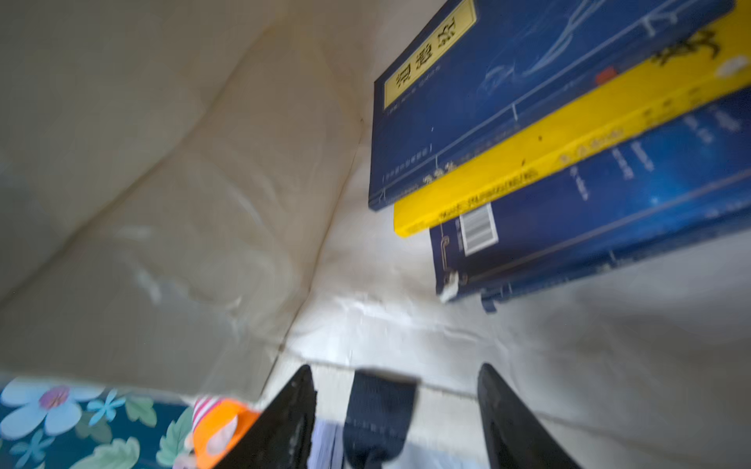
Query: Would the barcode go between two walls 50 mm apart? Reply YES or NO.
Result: YES.
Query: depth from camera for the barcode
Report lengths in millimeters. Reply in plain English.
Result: 165 mm.
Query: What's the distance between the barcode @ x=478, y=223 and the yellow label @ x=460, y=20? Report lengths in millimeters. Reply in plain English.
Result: Around 135 mm, point to point.
